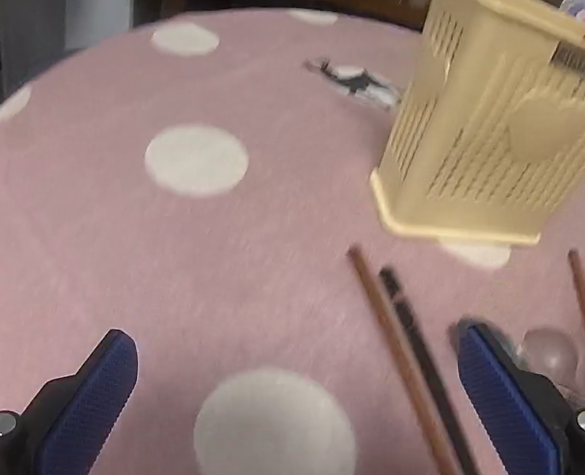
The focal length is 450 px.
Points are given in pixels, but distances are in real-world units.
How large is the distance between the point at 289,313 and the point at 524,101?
0.163m

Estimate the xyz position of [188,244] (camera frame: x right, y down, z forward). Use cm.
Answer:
(-5.6, 0.4, 23.6)

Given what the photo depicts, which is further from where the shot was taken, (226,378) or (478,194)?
(478,194)

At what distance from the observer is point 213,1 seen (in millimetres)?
820

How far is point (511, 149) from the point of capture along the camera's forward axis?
22.8 cm

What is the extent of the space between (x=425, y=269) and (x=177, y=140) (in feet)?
0.601

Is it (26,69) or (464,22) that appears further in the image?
(26,69)

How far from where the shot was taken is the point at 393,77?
0.438 m

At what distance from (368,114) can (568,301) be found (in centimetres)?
22.5

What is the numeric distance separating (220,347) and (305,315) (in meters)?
0.047

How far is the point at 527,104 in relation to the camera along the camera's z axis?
20.2 centimetres

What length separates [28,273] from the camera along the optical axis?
19.8 centimetres

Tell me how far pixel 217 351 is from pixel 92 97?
228 mm

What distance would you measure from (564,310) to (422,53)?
0.629 feet

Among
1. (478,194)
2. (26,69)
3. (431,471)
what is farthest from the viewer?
(26,69)

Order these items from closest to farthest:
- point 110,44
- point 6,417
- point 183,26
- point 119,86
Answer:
point 6,417 < point 119,86 < point 110,44 < point 183,26

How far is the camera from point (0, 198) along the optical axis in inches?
8.83

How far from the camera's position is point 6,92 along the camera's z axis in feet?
2.299

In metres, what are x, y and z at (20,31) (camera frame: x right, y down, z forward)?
(-0.525, -0.384, 0.672)

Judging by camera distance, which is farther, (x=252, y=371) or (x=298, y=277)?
(x=298, y=277)

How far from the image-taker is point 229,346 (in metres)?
0.201

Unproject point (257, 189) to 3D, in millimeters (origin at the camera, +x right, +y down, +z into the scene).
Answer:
(-22, -30, 276)

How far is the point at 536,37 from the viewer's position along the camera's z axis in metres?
0.173
